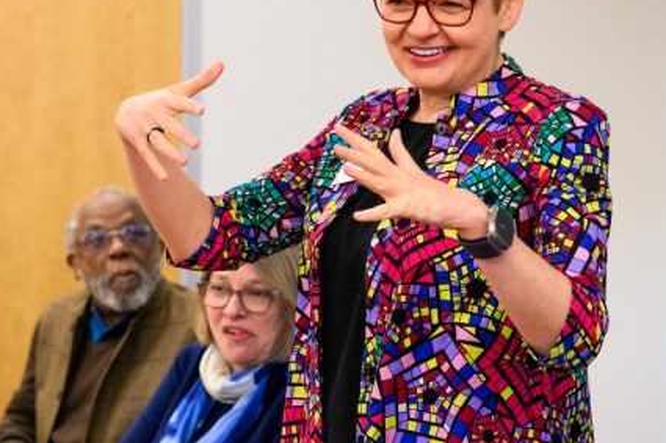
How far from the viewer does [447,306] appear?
197 centimetres

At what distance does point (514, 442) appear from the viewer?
198 cm

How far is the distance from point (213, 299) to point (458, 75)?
1228 mm

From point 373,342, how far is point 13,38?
3558 millimetres

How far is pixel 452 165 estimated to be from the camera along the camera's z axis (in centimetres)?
203

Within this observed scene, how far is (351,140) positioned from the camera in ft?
6.03

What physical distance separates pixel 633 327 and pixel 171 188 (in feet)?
14.0

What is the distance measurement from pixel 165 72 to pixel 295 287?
2.69m

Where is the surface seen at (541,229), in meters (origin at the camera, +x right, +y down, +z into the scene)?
(0.24, 0.01, 1.92)

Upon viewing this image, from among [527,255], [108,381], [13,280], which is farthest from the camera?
[13,280]

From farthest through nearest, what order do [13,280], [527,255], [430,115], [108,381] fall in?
[13,280] → [108,381] → [430,115] → [527,255]

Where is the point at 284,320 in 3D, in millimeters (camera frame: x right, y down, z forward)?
(-93, 188, 3188)

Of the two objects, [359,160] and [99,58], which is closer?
[359,160]

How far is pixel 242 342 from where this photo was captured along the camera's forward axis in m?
3.16

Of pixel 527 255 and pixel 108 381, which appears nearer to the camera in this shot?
pixel 527 255

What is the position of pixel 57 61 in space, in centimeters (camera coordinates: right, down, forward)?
(-89, -52, 538)

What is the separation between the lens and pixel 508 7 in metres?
2.10

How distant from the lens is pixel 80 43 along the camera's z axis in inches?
213

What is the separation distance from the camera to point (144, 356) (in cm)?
401

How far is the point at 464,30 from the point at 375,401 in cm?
46

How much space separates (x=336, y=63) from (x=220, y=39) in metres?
0.42

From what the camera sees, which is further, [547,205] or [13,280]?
[13,280]

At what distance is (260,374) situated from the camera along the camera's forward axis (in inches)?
124
